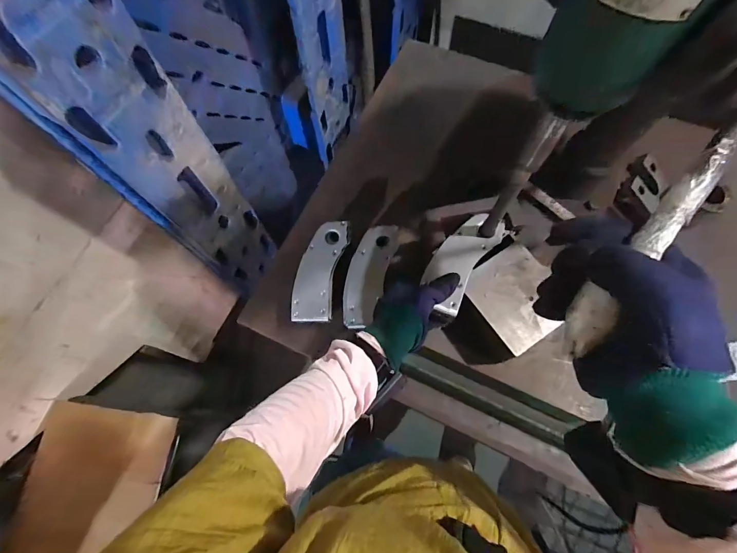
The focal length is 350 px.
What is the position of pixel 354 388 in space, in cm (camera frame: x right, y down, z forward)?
(-1.6, 12.3, 39.0)

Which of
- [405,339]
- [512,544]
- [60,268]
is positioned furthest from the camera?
[60,268]

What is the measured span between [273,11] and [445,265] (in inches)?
25.30

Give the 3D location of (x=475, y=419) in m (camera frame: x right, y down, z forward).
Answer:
(0.173, 0.229, 0.569)

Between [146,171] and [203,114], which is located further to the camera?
[203,114]

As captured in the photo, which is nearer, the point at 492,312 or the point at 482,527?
the point at 482,527

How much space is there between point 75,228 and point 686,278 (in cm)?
87.3

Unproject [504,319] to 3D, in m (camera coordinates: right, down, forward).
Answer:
(0.183, 0.059, 0.478)

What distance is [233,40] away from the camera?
69.4 cm

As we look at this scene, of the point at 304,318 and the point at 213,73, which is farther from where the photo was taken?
the point at 213,73

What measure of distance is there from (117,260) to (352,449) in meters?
0.873

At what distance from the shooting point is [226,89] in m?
0.724

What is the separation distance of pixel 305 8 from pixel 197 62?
22.0 centimetres

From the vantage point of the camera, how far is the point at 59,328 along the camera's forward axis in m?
0.683

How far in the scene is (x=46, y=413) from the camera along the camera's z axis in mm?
711

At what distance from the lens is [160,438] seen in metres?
0.714

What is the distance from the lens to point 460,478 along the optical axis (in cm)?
40.1

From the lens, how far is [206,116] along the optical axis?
70.9 cm

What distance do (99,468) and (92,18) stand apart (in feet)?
2.401

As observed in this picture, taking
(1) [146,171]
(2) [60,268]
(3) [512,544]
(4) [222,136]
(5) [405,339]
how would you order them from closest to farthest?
(3) [512,544], (5) [405,339], (1) [146,171], (2) [60,268], (4) [222,136]

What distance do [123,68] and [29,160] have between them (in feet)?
0.893

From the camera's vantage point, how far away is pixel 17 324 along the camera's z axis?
610 mm

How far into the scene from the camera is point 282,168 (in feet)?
3.403
